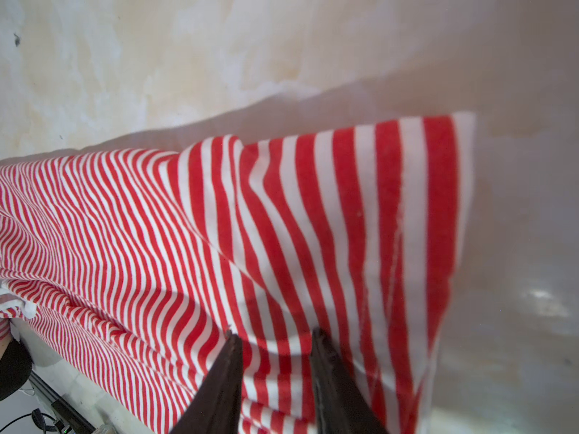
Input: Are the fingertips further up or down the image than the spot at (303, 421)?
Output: Up.
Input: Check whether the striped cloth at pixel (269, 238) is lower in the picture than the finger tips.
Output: No.
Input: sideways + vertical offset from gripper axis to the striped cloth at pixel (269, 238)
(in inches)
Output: 0.1 inches left / 1.6 inches up.
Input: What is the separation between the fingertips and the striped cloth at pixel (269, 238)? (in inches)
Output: 1.6 inches.
